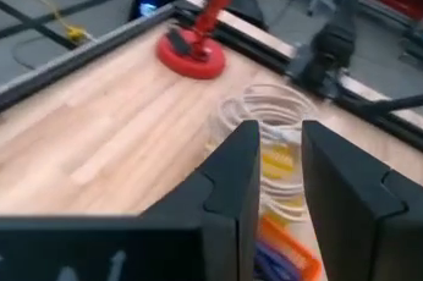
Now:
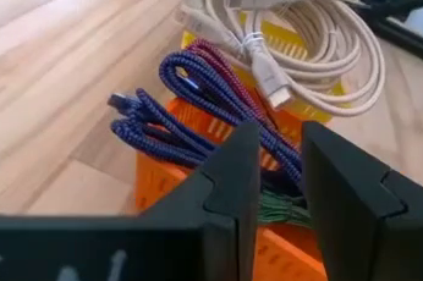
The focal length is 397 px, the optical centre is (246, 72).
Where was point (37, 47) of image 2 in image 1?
[122, 159]
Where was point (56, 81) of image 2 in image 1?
[133, 184]
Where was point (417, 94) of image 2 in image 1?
hidden
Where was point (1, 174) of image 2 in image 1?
hidden
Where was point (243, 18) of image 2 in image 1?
hidden
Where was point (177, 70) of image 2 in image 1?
hidden
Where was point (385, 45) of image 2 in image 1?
[380, 136]
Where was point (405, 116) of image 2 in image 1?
hidden
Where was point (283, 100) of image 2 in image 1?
hidden
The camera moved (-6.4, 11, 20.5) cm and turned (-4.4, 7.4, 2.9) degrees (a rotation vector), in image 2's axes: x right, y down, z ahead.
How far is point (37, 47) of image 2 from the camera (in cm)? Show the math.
Same point in image 1: (122, 159)
Lens distortion: small
Without the rotation = (122, 159) rotated by (4.4, -7.4, -2.9) degrees = (69, 139)
Shift in y = 139 - 47 = 92 px
Pixels from centre = 139 - 72 = 67 px
Depth = (focal length × move down - pixels from centre × move ahead) / shift = (397 × 11 - 67 × 20.5) / 92 = (4367 - 1373.5) / 92 = 2993.5 / 92 = 32.5 cm
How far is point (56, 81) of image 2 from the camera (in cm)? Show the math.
Same point in image 1: (133, 184)
Lens distortion: small
Without the rotation = (133, 184) rotated by (4.4, -7.4, -2.9) degrees = (83, 163)
Shift in y = 163 - 81 = 82 px
Pixels from centre = 163 - 72 = 91 px
Depth = (focal length × move down - pixels from centre × move ahead) / shift = (397 × 11 - 91 × 20.5) / 82 = (4367 - 1865.5) / 82 = 2501.5 / 82 = 30.5 cm
